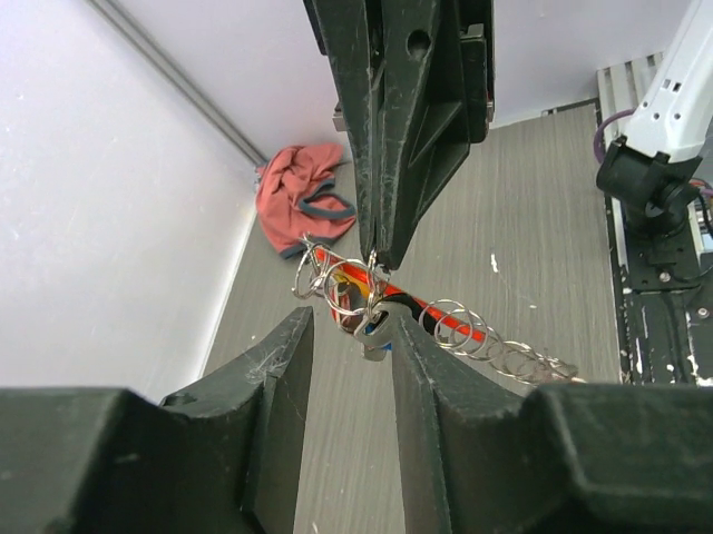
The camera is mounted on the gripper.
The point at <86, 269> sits 70 cm from the camera.
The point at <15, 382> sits 61 cm from the camera.
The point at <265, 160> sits 105 cm from the camera.
